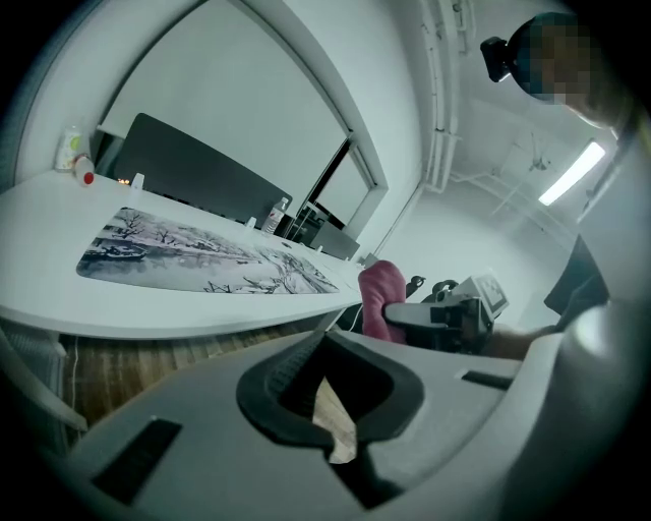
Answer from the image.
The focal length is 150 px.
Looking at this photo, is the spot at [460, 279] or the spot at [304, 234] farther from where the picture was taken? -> the spot at [460, 279]
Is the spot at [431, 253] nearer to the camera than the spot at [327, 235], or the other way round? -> Should be the spot at [327, 235].
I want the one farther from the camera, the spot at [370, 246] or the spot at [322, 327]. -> Probably the spot at [370, 246].
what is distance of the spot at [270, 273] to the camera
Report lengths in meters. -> Its depth is about 0.47 m.
